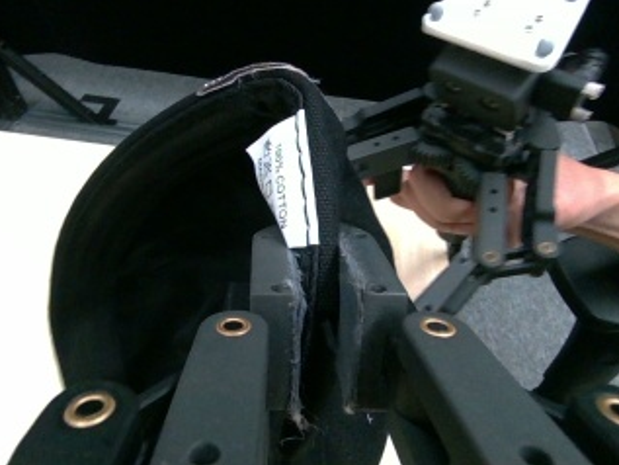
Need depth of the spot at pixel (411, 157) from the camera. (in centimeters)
The camera is 23.0 centimeters from the spot at pixel (411, 157).

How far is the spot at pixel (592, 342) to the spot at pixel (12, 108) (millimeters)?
Best guess: 1730 millimeters.

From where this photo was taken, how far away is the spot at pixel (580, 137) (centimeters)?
The spot at pixel (580, 137) sits about 170.4 centimeters away.

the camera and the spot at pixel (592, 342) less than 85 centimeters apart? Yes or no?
Yes.

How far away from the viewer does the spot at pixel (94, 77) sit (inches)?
Maybe 63.7 inches.

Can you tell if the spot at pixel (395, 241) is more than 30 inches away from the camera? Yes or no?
No.

